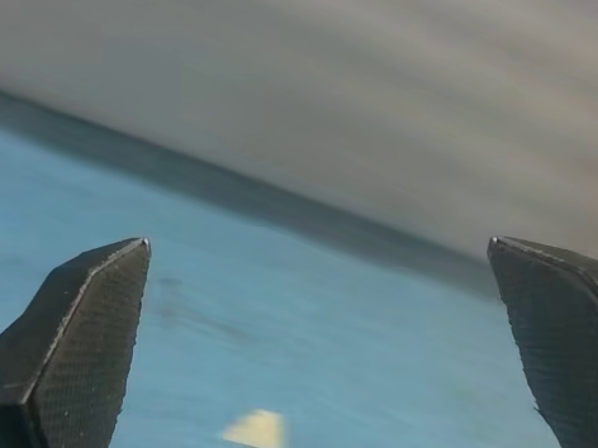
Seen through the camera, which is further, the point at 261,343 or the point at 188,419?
the point at 261,343

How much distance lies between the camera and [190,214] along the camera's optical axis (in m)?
0.47

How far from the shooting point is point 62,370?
6.5 cm

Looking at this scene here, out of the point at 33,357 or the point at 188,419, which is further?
the point at 188,419

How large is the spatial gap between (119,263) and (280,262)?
1.228 feet

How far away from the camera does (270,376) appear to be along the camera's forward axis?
29.1 centimetres

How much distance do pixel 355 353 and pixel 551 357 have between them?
286mm

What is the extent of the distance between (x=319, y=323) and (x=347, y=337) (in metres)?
0.02

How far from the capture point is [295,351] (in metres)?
0.33

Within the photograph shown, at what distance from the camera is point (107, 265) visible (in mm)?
82

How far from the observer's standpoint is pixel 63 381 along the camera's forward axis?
6.6 cm

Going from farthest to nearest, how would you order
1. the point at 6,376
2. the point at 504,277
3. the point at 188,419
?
the point at 188,419
the point at 504,277
the point at 6,376

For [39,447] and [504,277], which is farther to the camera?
[504,277]

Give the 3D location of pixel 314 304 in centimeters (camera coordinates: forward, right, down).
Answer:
(41.3, 1.3, 6.6)

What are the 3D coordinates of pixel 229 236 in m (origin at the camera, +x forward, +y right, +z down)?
(0.466, -0.065, 0.012)

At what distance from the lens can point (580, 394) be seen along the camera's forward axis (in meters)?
0.08

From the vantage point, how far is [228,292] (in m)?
0.36

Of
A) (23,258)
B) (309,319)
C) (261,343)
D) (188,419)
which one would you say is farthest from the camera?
(309,319)

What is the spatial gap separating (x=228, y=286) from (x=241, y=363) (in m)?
0.09

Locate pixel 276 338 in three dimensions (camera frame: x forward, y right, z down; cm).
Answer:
(33.4, -1.5, 7.6)

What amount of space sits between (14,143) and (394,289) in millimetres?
400

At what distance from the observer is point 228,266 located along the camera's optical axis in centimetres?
40.8
